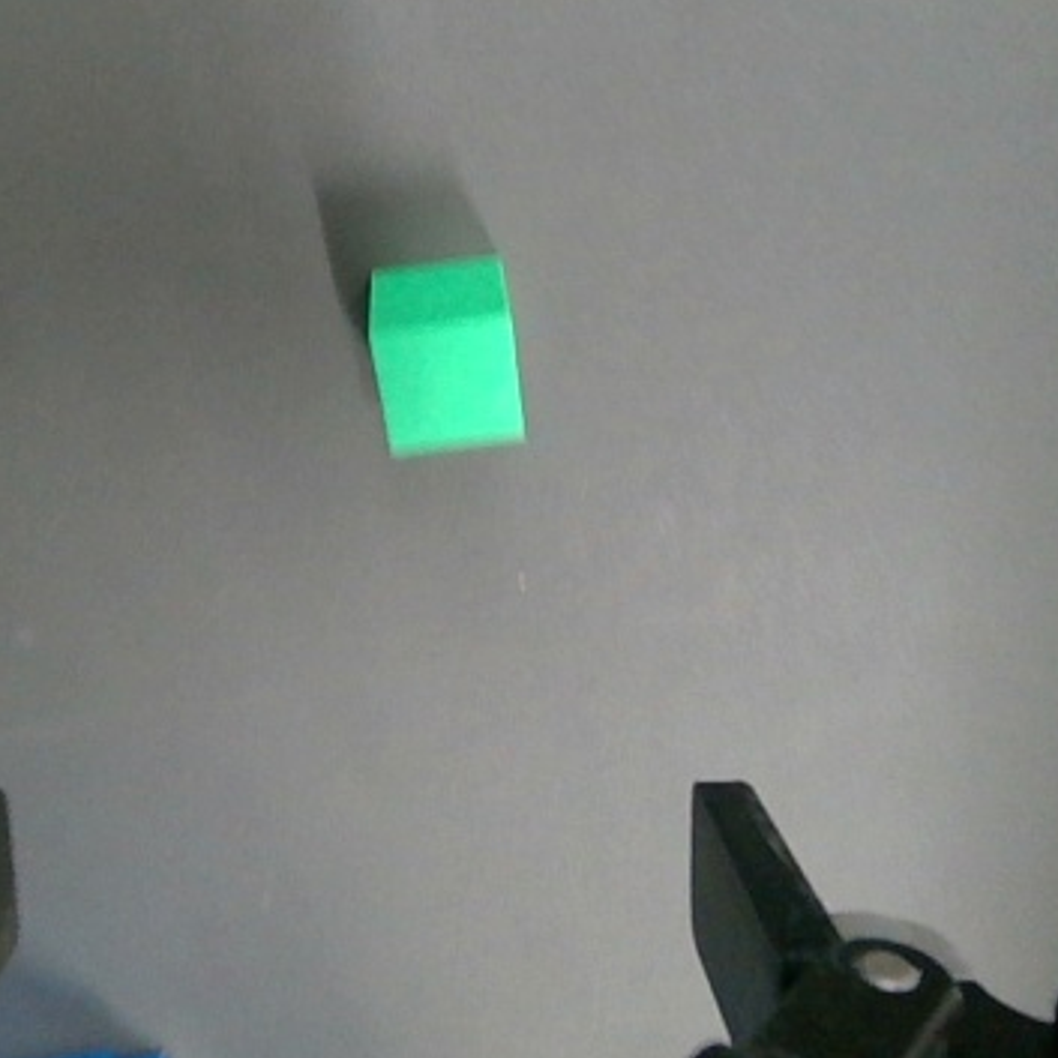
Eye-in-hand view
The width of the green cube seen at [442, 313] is 4 centimeters.
